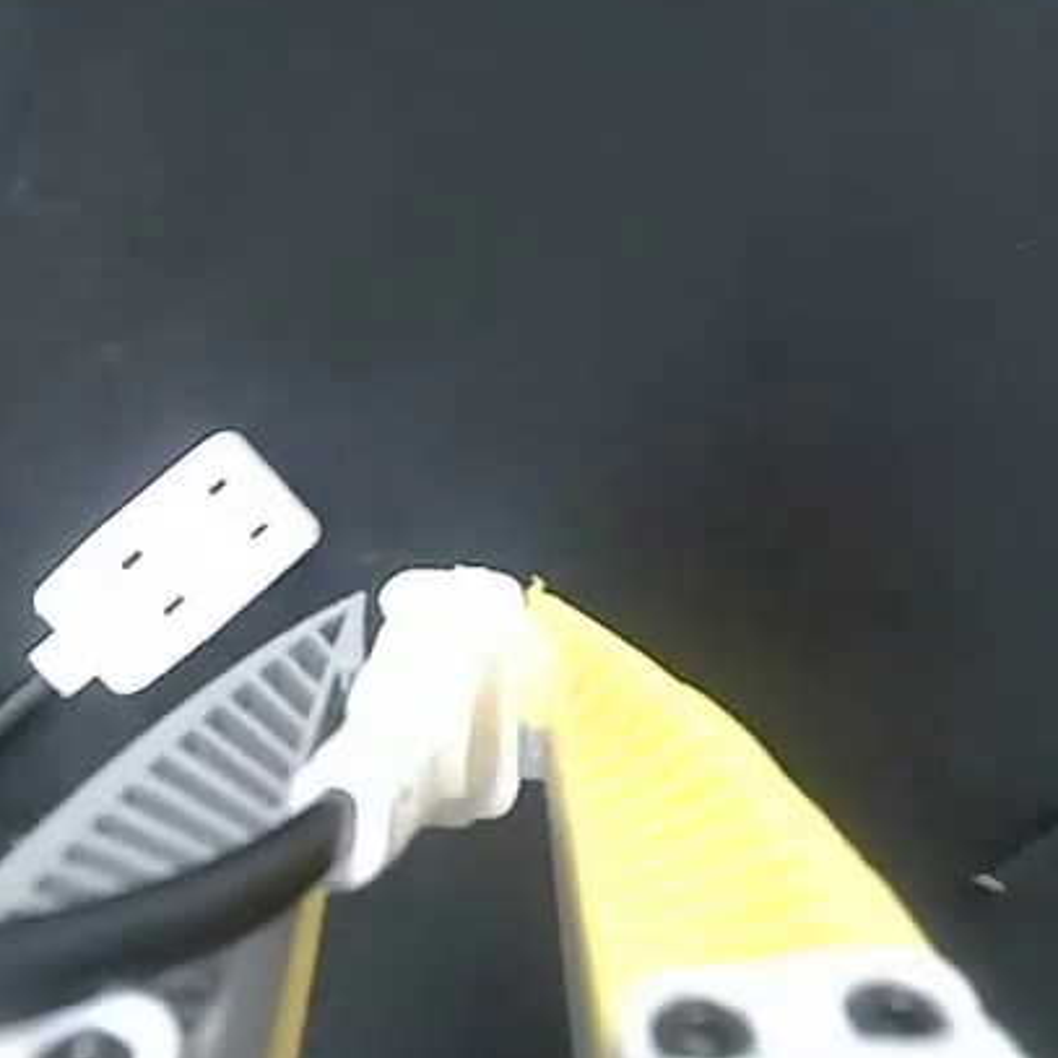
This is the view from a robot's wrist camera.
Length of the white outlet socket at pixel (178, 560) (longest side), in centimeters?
approximately 6 centimeters
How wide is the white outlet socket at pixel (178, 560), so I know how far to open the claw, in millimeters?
approximately 32 millimeters
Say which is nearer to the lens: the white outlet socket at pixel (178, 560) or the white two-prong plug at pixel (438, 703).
the white two-prong plug
